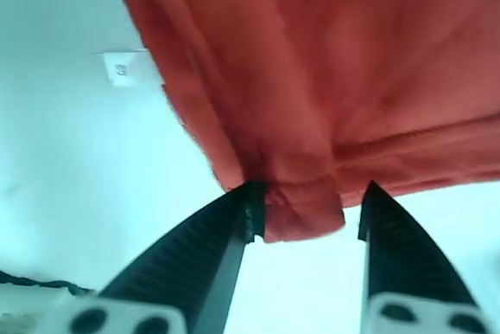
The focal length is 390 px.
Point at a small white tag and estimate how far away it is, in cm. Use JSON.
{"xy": [131, 68], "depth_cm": 15.9}
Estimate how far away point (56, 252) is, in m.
0.203
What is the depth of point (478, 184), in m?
0.177
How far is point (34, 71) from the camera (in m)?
0.161
